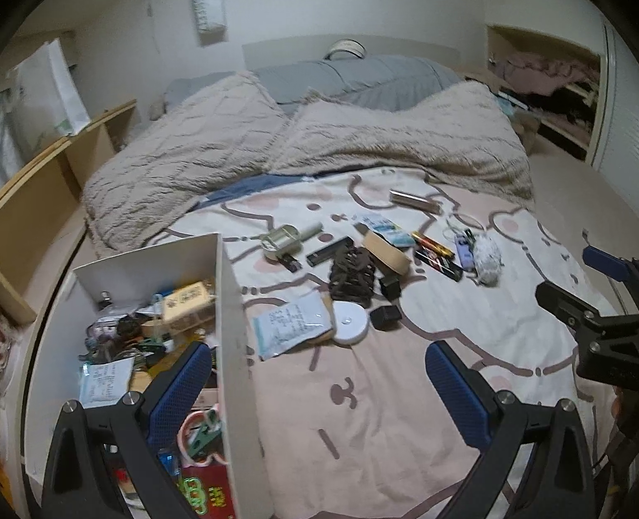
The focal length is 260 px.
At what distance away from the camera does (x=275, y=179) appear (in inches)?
21.78

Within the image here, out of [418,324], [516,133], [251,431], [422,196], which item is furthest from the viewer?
[516,133]

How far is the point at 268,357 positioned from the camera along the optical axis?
0.284 meters

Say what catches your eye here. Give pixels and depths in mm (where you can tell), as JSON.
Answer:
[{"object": "red packet", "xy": [209, 495]}, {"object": "yellow carton", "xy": [188, 299], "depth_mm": 252}, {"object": "white sachet", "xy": [105, 378]}]

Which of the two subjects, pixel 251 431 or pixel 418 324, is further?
pixel 418 324

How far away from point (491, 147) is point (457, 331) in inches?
18.15

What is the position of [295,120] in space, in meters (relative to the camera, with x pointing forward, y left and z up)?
(0.691, 0.071, 0.419)

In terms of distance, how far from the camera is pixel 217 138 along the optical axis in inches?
23.06

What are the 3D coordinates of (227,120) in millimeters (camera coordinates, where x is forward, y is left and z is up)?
(608, 253, 390)

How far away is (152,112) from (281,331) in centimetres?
94.6

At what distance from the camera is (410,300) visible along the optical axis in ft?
1.048

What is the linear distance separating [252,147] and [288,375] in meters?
0.575

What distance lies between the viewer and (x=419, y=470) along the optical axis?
0.169m

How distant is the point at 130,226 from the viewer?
1.390 ft

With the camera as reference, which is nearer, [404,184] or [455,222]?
[455,222]

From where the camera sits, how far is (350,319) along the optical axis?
0.299 m

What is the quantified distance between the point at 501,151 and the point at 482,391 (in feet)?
2.009

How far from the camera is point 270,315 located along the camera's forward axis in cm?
31.6
